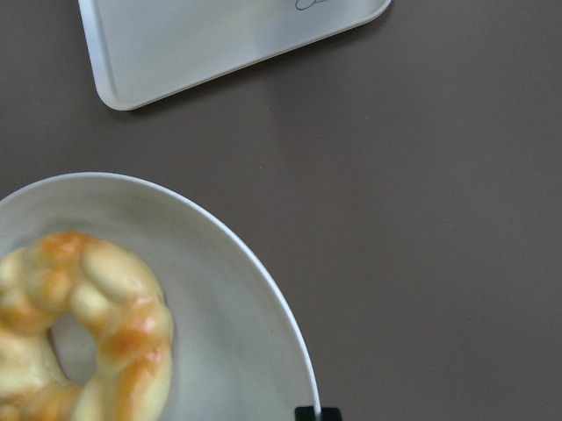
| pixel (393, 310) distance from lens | 343 millimeters |
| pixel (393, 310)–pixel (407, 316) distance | 11 millimeters |
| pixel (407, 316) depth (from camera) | 339 millimeters |
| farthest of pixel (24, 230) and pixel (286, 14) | pixel (286, 14) |
